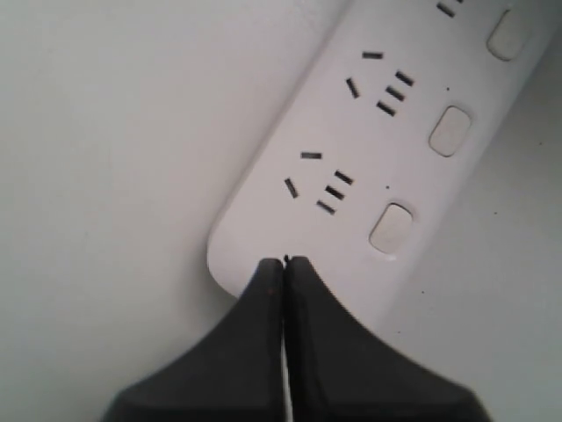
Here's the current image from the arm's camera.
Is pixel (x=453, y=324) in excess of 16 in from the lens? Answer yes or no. no
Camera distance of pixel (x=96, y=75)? Roughly 17.2 cm.
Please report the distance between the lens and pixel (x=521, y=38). Pixel (x=521, y=38) sits about 16.8 cm away.
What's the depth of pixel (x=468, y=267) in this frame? That's 19.5 cm.
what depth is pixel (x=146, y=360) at Depth: 17.8 cm.
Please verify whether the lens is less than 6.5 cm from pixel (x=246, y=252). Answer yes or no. no
